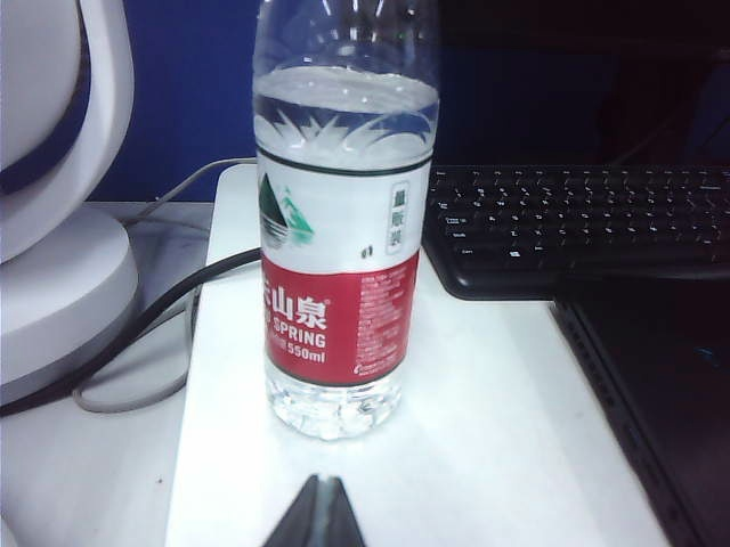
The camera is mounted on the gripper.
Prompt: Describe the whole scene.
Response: A clear water bottle with a red and white label stands on a white surface, with the dark tip of a gripper visible at the bottom edge. To the left are a white rounded object and some cables, and to the right are a black keyboard and a flat black object. The background is dark blue and black.

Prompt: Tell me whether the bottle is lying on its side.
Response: No, it is upright.

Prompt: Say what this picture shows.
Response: A clear plastic water bottle with a red and white label stands on a white surface, with a black keyboard behind it to the right.

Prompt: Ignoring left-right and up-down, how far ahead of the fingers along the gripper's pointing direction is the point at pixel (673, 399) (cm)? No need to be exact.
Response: Roughly 10 cm.

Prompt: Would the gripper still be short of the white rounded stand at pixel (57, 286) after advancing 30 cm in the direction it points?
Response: No.

